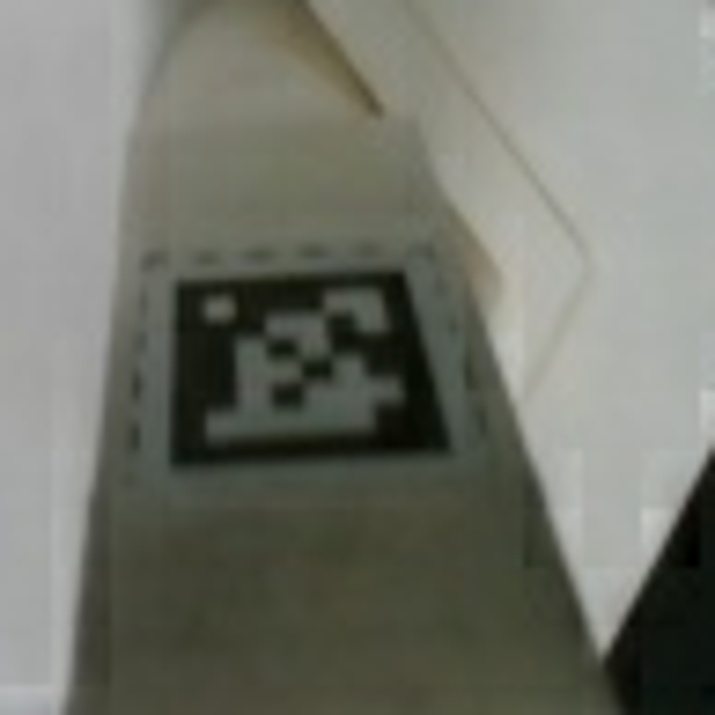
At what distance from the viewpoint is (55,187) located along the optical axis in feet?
0.493

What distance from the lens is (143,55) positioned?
0.148m

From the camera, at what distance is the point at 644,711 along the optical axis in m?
0.182

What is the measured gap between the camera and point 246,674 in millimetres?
65

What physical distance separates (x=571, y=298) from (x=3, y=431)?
76 mm

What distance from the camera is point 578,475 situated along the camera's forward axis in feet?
0.464

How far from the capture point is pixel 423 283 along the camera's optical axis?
0.092 m

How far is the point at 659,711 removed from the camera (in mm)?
183

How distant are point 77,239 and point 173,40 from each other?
20 millimetres

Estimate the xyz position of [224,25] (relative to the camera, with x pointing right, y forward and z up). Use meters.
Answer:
(-0.016, 0.143, 0.023)

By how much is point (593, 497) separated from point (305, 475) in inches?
2.91

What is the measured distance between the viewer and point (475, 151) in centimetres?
13.1

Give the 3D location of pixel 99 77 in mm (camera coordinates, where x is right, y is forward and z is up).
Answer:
(-33, 148, 20)

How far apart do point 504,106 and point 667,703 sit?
0.075 metres

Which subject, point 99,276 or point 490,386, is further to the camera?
point 99,276

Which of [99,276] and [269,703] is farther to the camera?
[99,276]

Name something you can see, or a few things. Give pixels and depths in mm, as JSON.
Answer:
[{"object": "leg", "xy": [239, 62], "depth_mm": 139}]
